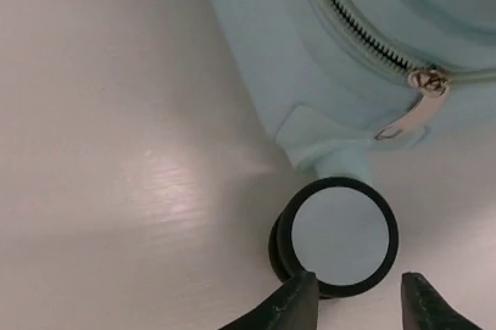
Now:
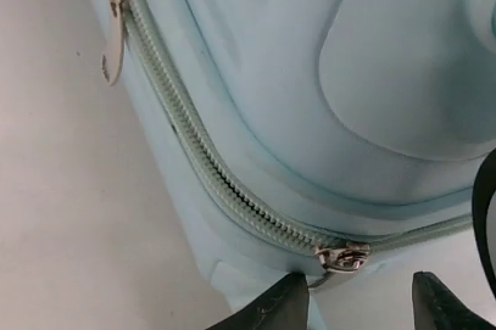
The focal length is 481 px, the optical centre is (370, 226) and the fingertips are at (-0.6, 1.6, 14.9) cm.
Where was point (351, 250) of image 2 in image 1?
[438, 76]
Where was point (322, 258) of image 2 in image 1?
[415, 80]
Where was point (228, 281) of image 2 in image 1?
[299, 131]
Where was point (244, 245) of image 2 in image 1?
[344, 72]
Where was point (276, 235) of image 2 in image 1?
[376, 59]
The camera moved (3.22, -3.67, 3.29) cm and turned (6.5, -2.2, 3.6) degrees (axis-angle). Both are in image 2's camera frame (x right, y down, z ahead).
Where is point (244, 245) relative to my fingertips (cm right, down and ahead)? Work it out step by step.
In image 1: (344, 72)
Lens distortion: small
Without the rotation = (344, 72) rotated by (-6.5, 2.2, -3.6) degrees = (355, 132)
Parallax in y = 132 − 245 = -113 px
Pixels from centre = 132 − 226 = -94 px
Depth = (focal length × move down − pixels from centre × move ahead) / parallax = (481 × (-3.67) − (-94) × 3.29) / (-113) = (-1765.27 − (-309.26)) / (-113) = -1456.01 / (-113) = 12.9 cm
Right of the camera = (x − centre x) × depth / focal length = (244 − 370) × 12.9 / 481 = -3.4 cm
Down from the camera = (y − centre y) × depth / focal length = (245 − 226) × 12.9 / 481 = 0.5 cm
From the fingertips = (right, down, depth) − fingertips = (-3.4, 0.5, 12.9) − (-0.6, 1.6, 14.9) = (-2.8, -1.1, -2.0) cm
If I closed now, would that point be between the fingertips? no
